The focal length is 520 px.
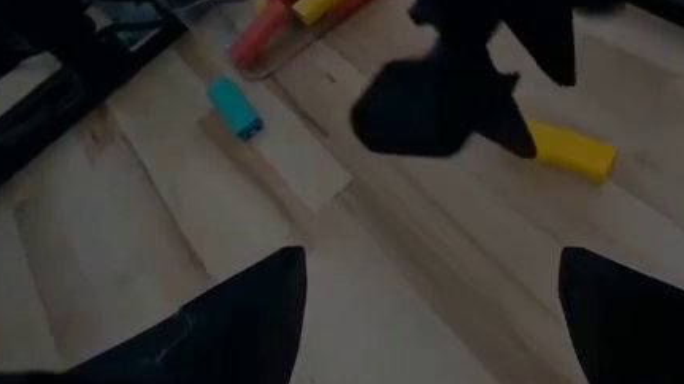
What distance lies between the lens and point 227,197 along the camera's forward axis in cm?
45.0

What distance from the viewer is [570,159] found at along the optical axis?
332 millimetres

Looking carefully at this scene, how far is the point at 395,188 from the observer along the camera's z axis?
39.0 centimetres

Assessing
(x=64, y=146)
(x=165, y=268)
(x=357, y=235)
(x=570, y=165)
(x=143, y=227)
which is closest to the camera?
(x=570, y=165)

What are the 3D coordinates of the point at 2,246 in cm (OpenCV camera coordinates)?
(-33.0, 5.3, 53.5)

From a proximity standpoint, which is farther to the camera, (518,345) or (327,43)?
(327,43)

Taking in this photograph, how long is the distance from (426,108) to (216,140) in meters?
0.32

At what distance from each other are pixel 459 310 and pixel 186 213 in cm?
25.4

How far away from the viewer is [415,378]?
0.32 metres

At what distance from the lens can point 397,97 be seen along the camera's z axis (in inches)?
8.43

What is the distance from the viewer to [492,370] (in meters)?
0.30

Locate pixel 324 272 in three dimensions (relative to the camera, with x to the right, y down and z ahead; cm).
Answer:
(-1.2, 5.8, 38.1)

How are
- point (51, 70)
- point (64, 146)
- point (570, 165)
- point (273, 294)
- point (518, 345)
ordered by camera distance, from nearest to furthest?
1. point (273, 294)
2. point (518, 345)
3. point (570, 165)
4. point (64, 146)
5. point (51, 70)

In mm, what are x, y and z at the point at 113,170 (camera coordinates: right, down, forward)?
(-222, -21, 525)

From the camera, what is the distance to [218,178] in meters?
0.47

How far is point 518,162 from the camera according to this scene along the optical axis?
36.0cm

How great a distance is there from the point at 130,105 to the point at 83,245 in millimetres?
157

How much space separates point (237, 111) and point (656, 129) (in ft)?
1.12

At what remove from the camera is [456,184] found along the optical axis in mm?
372

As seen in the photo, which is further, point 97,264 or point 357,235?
point 97,264

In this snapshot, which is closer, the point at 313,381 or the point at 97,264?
the point at 313,381

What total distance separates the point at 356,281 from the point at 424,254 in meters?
0.05

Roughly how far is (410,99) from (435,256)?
171mm
